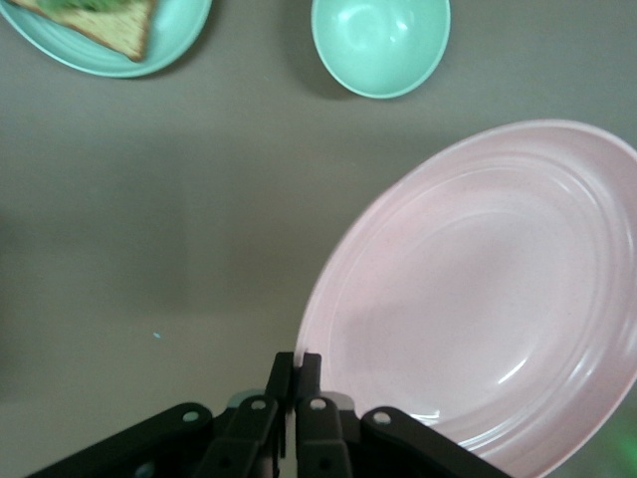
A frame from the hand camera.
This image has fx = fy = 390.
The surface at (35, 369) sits 0.48 metres from the camera.
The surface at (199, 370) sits 0.52 metres from the camera.
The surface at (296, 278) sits 0.49 metres from the camera.
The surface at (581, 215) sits 0.17 metres from the camera.
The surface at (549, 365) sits 0.20 metres from the camera.
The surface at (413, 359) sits 0.18 metres from the camera.
